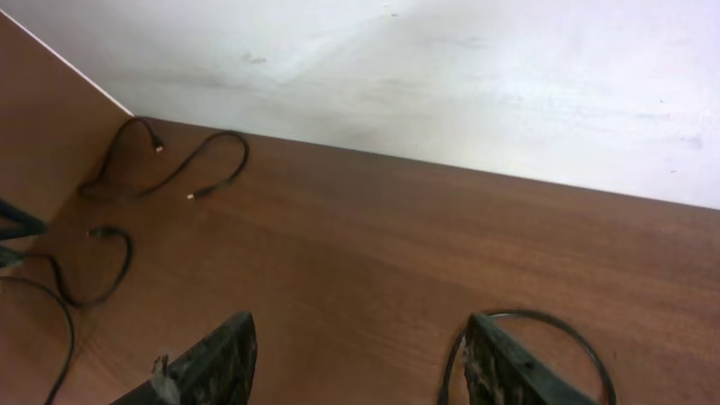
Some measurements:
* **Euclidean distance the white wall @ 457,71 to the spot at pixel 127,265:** 23in
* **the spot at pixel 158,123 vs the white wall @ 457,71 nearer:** the white wall @ 457,71
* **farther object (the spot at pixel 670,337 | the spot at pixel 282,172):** the spot at pixel 282,172
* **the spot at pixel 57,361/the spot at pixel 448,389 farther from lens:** the spot at pixel 57,361
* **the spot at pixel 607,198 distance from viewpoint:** 16in
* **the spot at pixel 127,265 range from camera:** 24in
